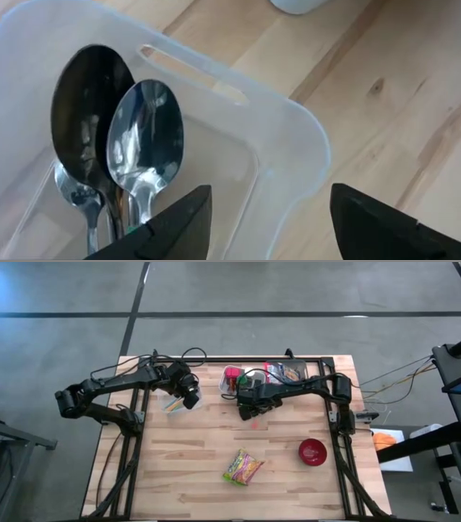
Which is closest to the camera between the bin located at (290, 140) and pixel (158, 137)? Use a full sentence.
Answer: Looking at the bin located at (290, 140) and pixel (158, 137), what sits nearer the lens is pixel (158, 137).
Estimate the real-world distance between pixel (325, 171) and pixel (73, 33). Round it. Use a full sentence.
Answer: As the crow flies, pixel (325, 171) to pixel (73, 33) is 19cm.
How far does pixel (158, 137) sit from the bin located at (290, 140)? Round it. Use a full sentence.
Answer: A string stretched from the bin located at (290, 140) to pixel (158, 137) would measure 10cm.
If you stretched a string from pixel (222, 67) straight to pixel (262, 123), how long would it be? Round it. Use a full sentence.
Answer: The real-world distance between pixel (222, 67) and pixel (262, 123) is approximately 5cm.
